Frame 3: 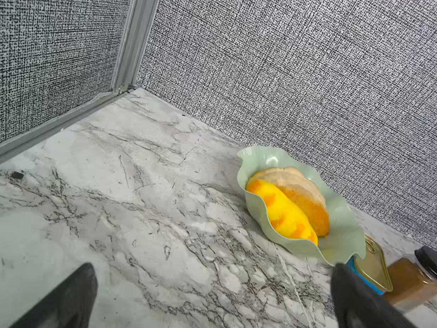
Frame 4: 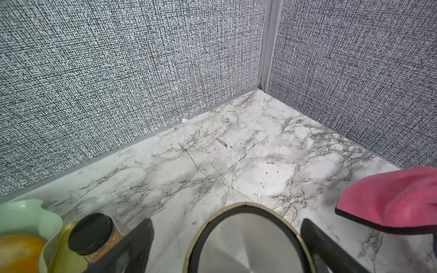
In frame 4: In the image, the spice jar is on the left.
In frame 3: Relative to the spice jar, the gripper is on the left.
